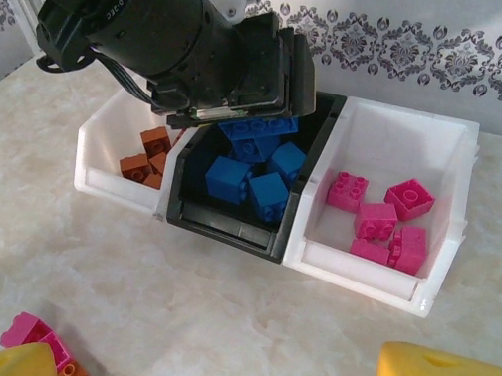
Q1. If you use the pink brick at pixel 346,195 as a reference, is the black container at pixel 232,225 on the left or the right in the photo?
A1. left

Q2. Which way must the pink brick at pixel 346,195 move to reach the blue lego at pixel 228,176, left or right?
A2. left

Q3. At a 7.6cm opening, is the blue lego at pixel 228,176 narrow enough for the gripper fingers? (yes/no)
A3. yes

